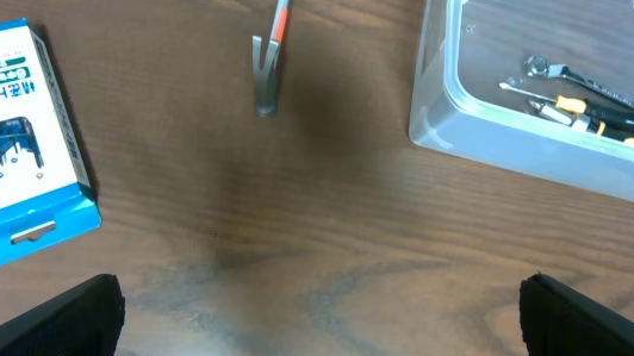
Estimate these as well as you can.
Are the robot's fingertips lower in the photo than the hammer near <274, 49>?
yes
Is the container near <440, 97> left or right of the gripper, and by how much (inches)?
2.5 to the right
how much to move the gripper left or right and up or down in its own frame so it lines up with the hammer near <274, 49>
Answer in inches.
1.5 to the left / 0.9 up
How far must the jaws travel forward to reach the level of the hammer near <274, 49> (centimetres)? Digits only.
18.5
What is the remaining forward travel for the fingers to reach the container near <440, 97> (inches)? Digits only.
5.9
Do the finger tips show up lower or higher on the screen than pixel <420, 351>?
higher
